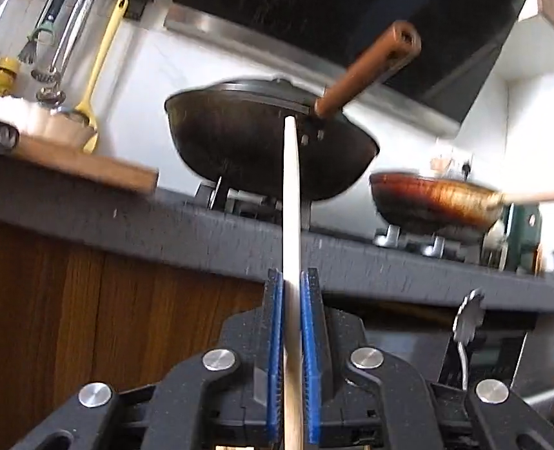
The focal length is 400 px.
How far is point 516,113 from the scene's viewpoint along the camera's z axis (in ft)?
4.142

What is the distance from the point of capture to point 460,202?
70.8 centimetres

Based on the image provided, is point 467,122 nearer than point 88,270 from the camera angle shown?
No

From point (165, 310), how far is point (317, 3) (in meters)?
0.797

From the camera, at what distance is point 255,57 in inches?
35.58

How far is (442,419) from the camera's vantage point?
69 mm

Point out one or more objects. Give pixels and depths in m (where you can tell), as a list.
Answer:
- grey countertop (177, 220): 0.289 m
- flower spoon (467, 326): 0.182 m
- wooden spoon (291, 209)
- frying pan (435, 200): 0.722 m
- black wok (267, 145): 0.517 m
- chopping board (80, 161): 0.231 m

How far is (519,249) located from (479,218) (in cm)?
44.7

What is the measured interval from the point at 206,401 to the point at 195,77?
89.7cm

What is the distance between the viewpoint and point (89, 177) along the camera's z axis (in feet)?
0.776

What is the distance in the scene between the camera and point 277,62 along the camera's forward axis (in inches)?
35.90

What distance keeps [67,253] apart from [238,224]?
139mm

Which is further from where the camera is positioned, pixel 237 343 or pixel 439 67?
pixel 439 67

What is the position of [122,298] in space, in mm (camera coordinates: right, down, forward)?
(-125, 61, 301)

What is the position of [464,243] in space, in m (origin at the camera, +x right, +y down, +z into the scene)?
(0.399, 0.046, 0.782)

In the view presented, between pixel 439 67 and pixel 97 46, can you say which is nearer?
pixel 97 46

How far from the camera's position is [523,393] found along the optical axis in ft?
1.752

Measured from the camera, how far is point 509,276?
0.445 metres
